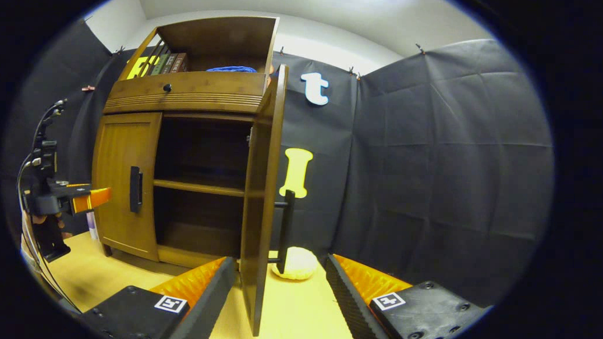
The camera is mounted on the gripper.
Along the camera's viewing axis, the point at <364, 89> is 1199 millimetres out.
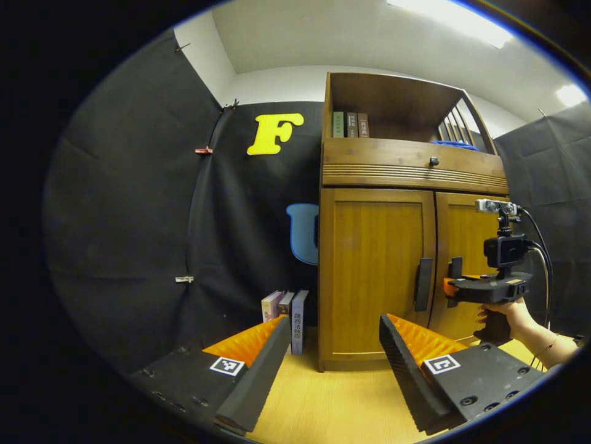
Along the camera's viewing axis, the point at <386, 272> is 413 millimetres out.
